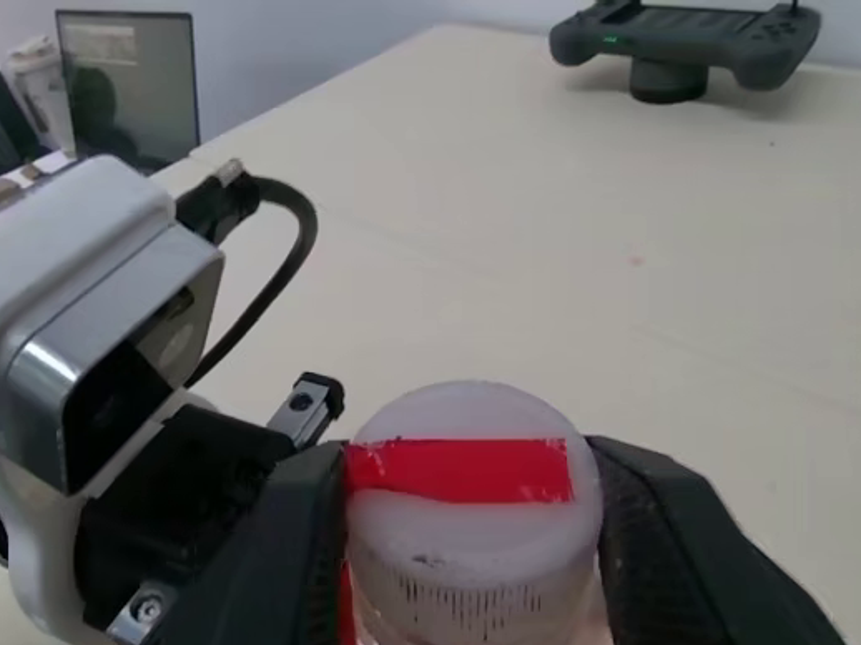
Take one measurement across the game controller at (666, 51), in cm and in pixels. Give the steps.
Actual size ≈ 20.1 cm
Opposite edges: (550, 50), (806, 53)
Size in pixels = √((806 - 550)² + (53 - 50)²) = 256 px
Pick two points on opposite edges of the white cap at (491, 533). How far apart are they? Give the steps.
Actual size ≈ 3.4 cm
Opposite edges: (349, 533), (599, 533)
Size in pixels = 599 - 349 = 250 px
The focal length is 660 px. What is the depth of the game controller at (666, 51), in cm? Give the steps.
Depth = focal length · actual size / size in pixels = 660 · 20.1 / 256 = 51.8 cm
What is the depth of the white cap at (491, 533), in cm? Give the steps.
Depth = focal length · actual size / size in pixels = 660 · 3.4 / 250 = 9.0 cm
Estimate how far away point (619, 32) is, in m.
0.543
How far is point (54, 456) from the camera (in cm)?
10.5
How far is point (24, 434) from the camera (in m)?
0.103
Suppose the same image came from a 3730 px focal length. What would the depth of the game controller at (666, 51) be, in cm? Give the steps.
Depth = focal length · actual size / size in pixels = 3730 · 20.1 / 256 = 292.9 cm
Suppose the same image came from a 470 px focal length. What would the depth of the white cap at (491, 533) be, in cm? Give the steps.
Depth = focal length · actual size / size in pixels = 470 · 3.4 / 250 = 6.4 cm
